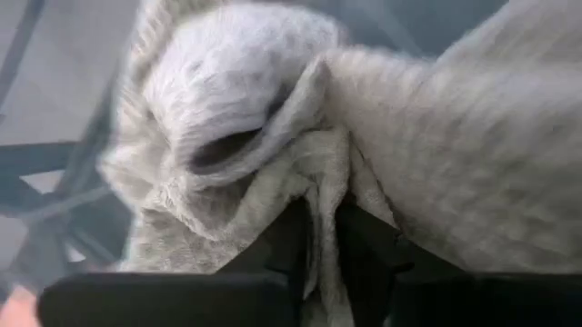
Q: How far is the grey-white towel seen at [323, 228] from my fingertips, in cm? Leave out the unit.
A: 2.2
